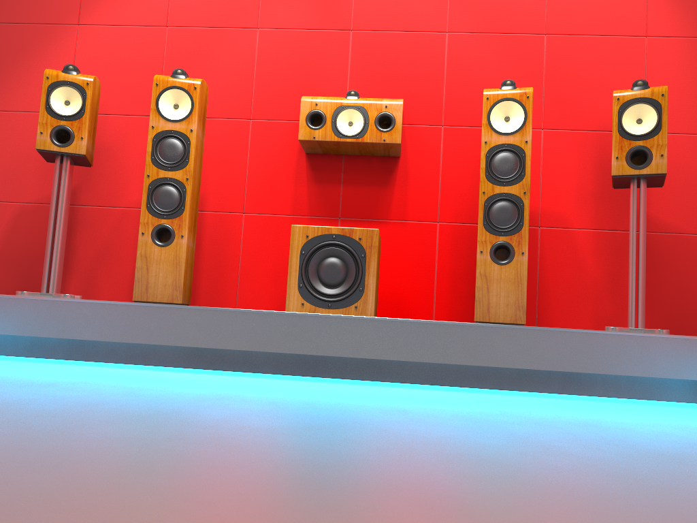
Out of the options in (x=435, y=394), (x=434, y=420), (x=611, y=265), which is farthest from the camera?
(x=611, y=265)

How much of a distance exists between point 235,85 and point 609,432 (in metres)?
2.51

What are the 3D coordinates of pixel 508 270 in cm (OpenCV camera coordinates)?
(65, 4, 246)

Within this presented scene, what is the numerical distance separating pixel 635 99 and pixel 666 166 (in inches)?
12.2

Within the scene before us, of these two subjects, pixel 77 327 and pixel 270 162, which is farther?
pixel 270 162

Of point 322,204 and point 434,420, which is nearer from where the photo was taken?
point 434,420

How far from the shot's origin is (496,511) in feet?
2.58

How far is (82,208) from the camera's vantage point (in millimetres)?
3193

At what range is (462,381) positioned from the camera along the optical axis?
2.38 m

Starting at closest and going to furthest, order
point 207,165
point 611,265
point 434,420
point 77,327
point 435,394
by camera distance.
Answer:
point 434,420 < point 435,394 < point 77,327 < point 611,265 < point 207,165

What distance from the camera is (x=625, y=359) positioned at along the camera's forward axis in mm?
2146

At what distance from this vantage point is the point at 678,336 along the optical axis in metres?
2.14

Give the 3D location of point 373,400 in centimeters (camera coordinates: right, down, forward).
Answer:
(8, 42, 183)

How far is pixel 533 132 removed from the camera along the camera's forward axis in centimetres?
305

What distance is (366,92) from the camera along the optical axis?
3136 millimetres

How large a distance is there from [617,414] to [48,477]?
161 centimetres

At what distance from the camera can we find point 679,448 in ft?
4.35

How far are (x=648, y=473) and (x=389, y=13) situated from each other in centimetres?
271

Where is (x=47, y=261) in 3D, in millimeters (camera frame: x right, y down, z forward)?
(-1314, 1, 2640)

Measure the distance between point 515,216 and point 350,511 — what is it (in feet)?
6.31

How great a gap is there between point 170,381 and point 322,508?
135cm

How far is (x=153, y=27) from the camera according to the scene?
3264 mm
